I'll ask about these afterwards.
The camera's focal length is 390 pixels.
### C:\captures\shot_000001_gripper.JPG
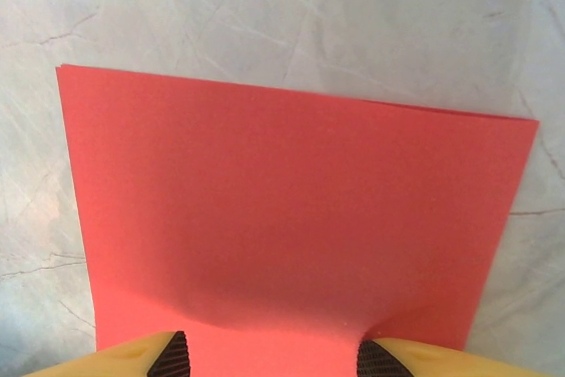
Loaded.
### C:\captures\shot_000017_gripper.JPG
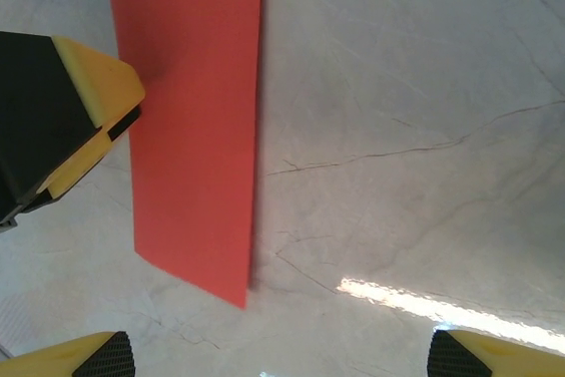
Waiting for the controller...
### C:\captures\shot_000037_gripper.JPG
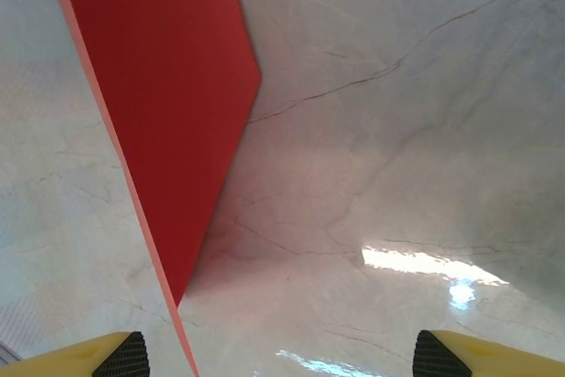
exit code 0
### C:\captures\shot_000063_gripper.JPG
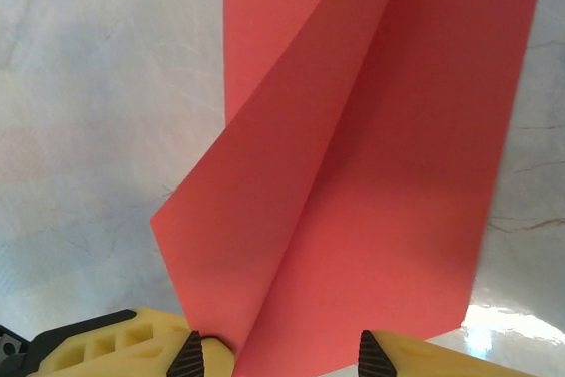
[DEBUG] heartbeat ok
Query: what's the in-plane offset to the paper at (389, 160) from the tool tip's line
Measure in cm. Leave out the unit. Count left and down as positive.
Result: [-3.1, -3.3]
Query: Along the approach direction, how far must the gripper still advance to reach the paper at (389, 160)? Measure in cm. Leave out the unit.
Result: 3.8
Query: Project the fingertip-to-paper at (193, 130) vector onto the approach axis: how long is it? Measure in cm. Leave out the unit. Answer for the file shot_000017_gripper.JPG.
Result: 11.3
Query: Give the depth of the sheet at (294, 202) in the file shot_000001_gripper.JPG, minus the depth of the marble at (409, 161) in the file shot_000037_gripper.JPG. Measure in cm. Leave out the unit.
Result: -2.8
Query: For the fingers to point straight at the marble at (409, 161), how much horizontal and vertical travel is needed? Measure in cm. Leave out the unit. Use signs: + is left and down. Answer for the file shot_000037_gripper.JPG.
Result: [-3.6, -3.4]
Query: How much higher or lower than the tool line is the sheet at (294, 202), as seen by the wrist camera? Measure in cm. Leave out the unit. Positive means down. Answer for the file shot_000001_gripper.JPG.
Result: -3.7
